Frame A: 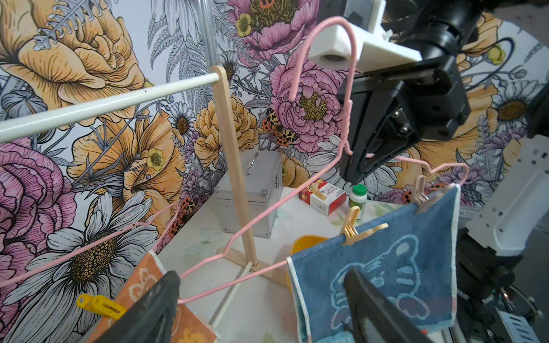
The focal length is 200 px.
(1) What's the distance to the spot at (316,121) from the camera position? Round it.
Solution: approx. 74 centimeters
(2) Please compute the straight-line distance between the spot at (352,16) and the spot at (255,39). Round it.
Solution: approx. 62 centimeters
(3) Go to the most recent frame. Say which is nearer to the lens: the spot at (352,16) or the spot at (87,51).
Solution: the spot at (352,16)
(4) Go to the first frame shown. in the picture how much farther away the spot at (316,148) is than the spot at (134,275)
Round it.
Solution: approx. 51 centimeters
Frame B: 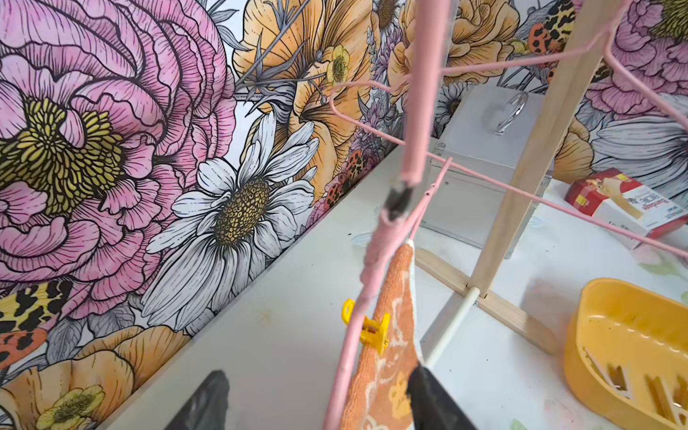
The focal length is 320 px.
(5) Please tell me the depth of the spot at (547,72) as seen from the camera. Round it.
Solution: approx. 66 centimeters
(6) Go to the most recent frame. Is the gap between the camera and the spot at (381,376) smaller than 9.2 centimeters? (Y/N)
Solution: N
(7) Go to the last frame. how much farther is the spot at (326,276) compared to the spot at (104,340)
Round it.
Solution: approx. 19 centimeters
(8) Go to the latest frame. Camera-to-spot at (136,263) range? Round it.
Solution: approx. 34 centimeters
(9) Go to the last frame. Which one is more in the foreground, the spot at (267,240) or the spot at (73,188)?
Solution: the spot at (73,188)
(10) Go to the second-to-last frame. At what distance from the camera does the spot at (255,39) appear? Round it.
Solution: approx. 67 centimeters
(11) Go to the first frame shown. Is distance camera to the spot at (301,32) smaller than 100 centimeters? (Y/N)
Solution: Y
